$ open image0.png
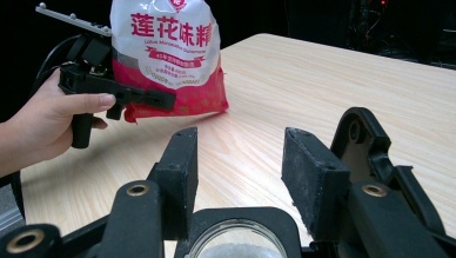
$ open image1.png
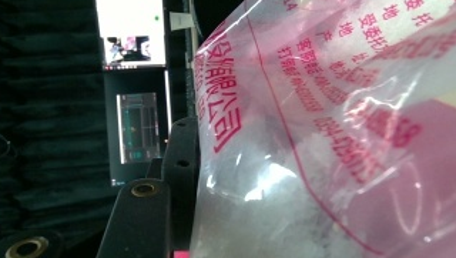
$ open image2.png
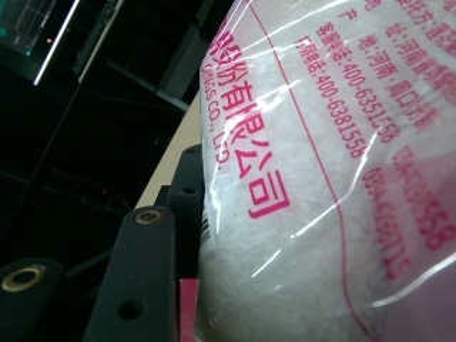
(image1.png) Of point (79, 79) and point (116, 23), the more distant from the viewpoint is point (79, 79).
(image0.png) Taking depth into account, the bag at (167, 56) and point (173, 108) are 72 millimeters apart.
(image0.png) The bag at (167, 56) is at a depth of 301 millimeters.
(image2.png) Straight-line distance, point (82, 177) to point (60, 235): 561 millimeters.
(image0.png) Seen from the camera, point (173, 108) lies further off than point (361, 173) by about 257 millimeters.
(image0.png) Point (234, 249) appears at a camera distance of 155 millimeters.
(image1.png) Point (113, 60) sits 1610 millimeters from the camera.
